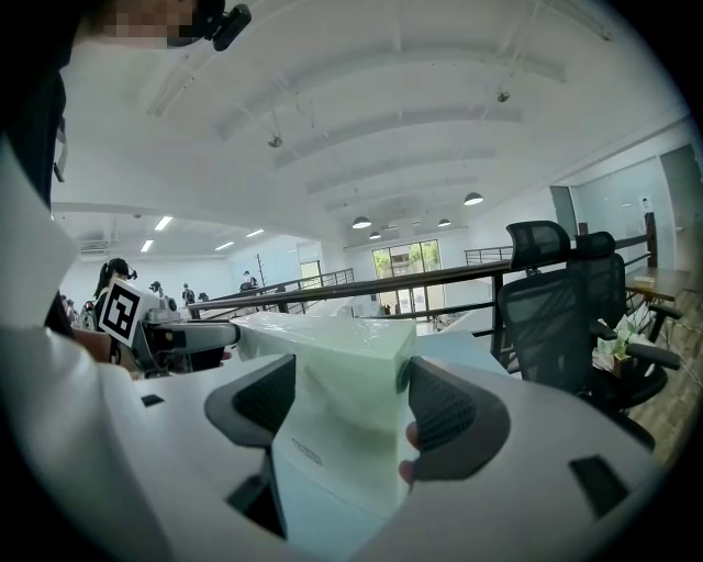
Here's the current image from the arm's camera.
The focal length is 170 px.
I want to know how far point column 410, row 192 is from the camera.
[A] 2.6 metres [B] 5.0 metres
B
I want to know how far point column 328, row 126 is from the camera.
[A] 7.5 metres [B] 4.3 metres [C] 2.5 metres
C
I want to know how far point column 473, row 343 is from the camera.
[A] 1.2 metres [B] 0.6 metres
B
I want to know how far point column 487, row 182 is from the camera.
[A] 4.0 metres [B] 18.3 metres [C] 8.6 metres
A
